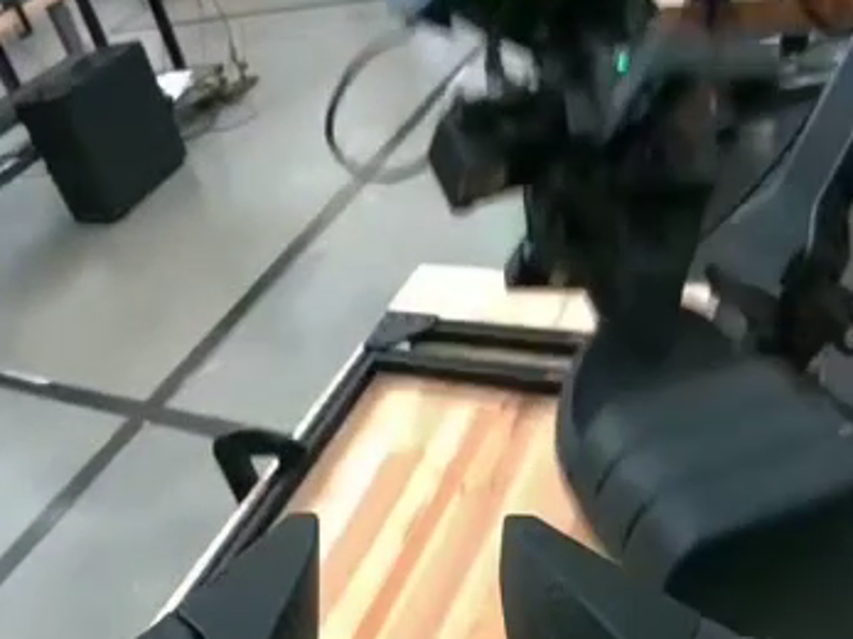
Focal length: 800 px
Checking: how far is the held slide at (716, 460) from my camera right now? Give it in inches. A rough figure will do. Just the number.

11

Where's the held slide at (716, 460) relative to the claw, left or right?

right

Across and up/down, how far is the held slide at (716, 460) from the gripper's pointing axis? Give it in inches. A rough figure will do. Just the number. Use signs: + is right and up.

5, -2

